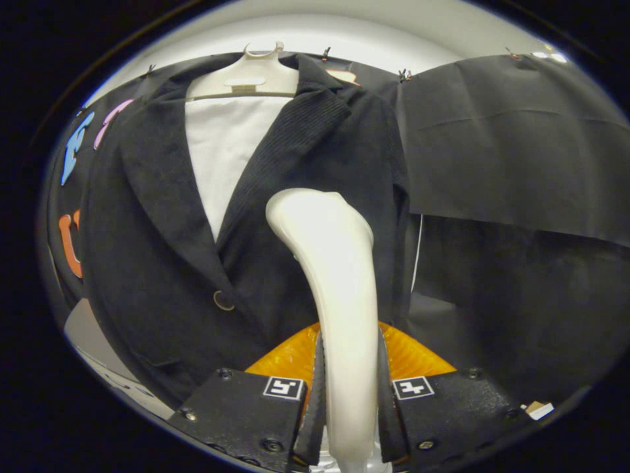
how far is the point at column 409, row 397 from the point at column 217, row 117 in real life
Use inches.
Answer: 9.7 inches
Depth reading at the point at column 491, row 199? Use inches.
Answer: 18.5 inches
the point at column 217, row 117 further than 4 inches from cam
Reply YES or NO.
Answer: YES
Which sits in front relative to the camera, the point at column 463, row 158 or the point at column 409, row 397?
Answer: the point at column 409, row 397
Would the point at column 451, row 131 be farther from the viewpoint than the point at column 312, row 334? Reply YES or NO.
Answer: YES
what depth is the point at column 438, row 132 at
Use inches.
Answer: 23.3 inches
